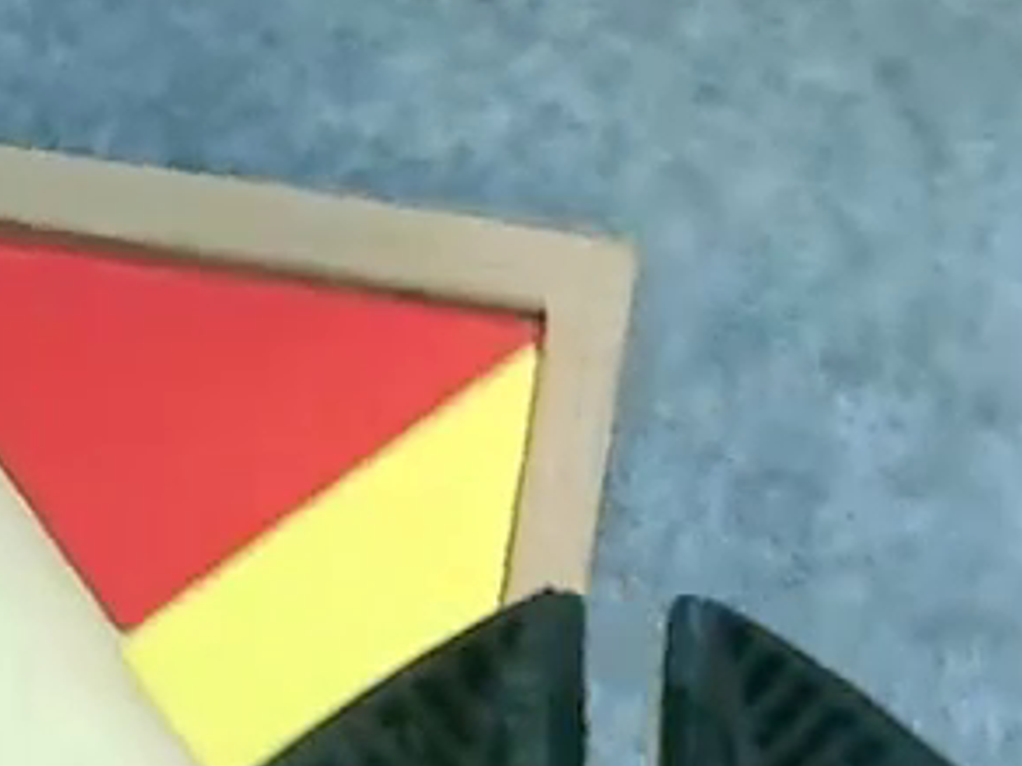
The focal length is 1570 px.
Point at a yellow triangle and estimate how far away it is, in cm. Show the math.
Location: (379, 568)
Edge pixels: (172, 719), (519, 470)
Apparent size = sqrt((519 - 172)^2 + (719 - 470)^2) = 427 px
Real size ≈ 5.6 cm
Depth = focal length * real size / apparent size = 1570 * 5.6 / 427 = 20.6 cm
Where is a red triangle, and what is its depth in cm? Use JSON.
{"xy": [162, 403], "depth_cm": 20.6}
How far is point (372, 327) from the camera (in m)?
0.20
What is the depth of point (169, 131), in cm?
21.5
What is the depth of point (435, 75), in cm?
21.2
